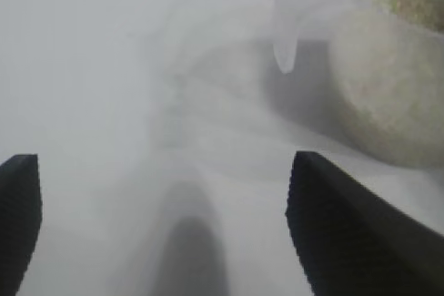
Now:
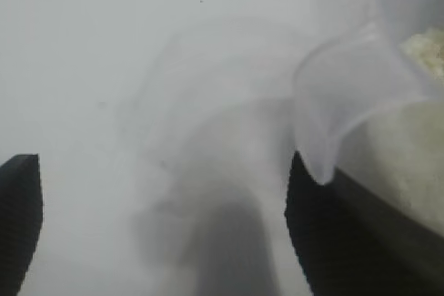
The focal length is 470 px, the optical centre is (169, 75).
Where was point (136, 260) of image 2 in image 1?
[151, 146]
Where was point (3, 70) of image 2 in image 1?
[44, 7]
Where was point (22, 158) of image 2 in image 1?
on the gripper
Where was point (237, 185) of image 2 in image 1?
[231, 98]
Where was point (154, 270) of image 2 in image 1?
[164, 153]
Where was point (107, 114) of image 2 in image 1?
[131, 44]
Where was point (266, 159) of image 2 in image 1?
[255, 81]
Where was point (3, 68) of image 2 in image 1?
[44, 6]
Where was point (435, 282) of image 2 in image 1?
on the gripper
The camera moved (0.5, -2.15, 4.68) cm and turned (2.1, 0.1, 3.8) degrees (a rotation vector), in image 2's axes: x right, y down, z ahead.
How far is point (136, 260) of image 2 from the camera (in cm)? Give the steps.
Same point in image 1: (151, 146)
Lens distortion: small
Without the rotation = (151, 146) rotated by (-2.1, -0.1, -3.8) degrees = (155, 165)
Disparity in y = 165 - 260 = -95 px
Pixels from centre = 165 - 75 = 90 px
Depth = (focal length * move down - pixels from centre * move ahead) / disparity = (470 * (-2.15) - 90 * 4.68) / (-95) = (-1010.5 - 421.2) / (-95) = -1431.7 / (-95) = 15.1 cm
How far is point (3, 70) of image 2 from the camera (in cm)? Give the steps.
Same point in image 1: (44, 7)
Lens distortion: small
Without the rotation = (44, 7) rotated by (-2.1, -0.1, -3.8) degrees = (40, 33)
Disparity in x = 40 - 3 = 37 px
Pixels from centre = 40 - 169 = -129 px
Depth = (focal length * move right - pixels from centre * move ahead) / disparity = (470 * 0.5 - (-129) * 4.68) / 37 = (235 - (-603.72)) / 37 = 838.72 / 37 = 22.7 cm
